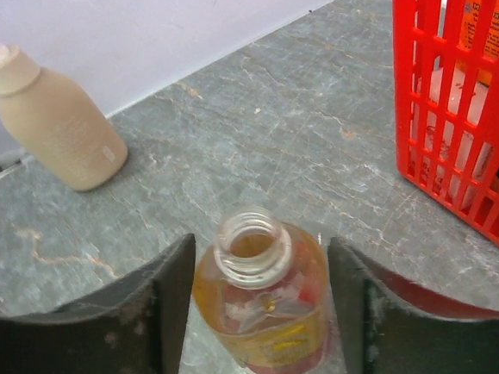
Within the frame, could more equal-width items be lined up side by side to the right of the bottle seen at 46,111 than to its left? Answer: yes
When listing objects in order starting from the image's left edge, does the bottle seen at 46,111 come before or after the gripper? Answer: before
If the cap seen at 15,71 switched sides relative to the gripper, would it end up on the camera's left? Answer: no
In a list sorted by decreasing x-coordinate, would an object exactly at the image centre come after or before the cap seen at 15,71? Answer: before
